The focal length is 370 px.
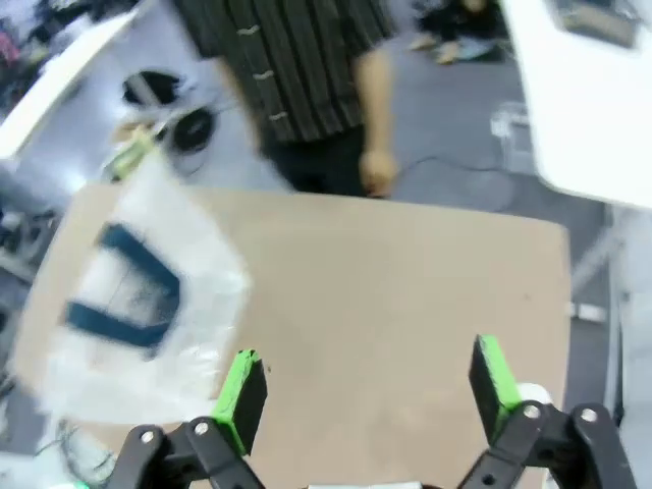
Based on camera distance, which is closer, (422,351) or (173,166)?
(422,351)

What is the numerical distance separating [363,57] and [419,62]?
173.4cm

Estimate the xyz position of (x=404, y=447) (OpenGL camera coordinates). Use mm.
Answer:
(112, -280, -466)

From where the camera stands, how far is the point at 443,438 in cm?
46.1

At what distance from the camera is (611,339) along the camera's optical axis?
1179mm

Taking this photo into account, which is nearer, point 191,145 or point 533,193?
point 533,193

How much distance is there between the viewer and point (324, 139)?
2.833ft

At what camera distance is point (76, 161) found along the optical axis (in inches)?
95.87

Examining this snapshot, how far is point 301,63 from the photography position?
27.80 inches

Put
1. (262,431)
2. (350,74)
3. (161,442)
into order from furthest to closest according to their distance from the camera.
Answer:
(350,74) → (262,431) → (161,442)

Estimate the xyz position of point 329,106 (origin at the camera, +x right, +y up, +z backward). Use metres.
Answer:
(0.006, 0.332, -0.793)

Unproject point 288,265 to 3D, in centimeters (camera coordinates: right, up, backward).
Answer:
(-6.5, -2.3, -62.0)

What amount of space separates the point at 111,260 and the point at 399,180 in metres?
1.526

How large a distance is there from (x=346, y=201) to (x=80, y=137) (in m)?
3.049

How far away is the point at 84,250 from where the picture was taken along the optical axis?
738 millimetres

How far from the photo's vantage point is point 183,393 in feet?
1.826

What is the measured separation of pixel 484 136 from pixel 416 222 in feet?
4.934

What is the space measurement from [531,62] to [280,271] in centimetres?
79.5

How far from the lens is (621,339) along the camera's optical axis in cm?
107.2

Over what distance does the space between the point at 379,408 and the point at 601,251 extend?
0.767 meters

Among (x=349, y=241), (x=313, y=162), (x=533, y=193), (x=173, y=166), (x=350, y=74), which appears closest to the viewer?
(x=349, y=241)

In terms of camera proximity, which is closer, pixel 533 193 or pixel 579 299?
pixel 579 299

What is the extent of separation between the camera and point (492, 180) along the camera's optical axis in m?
1.684
